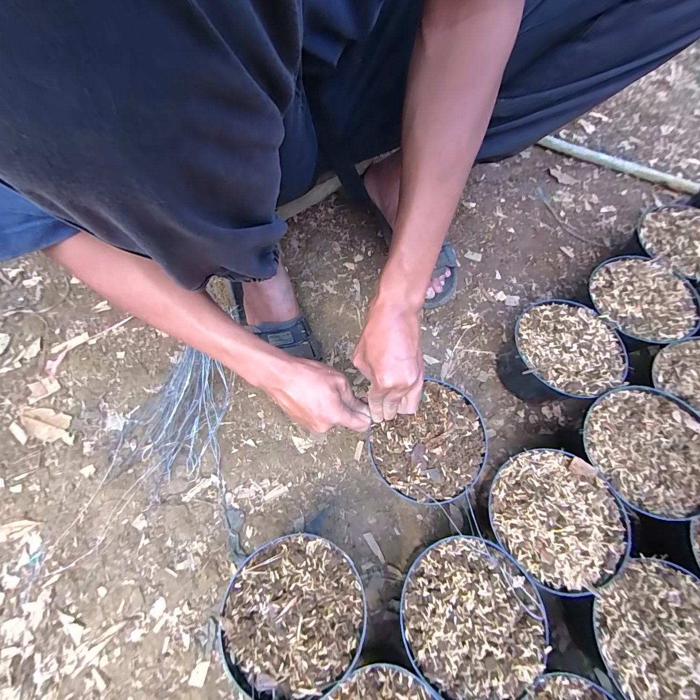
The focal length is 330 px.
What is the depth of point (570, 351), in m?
0.440
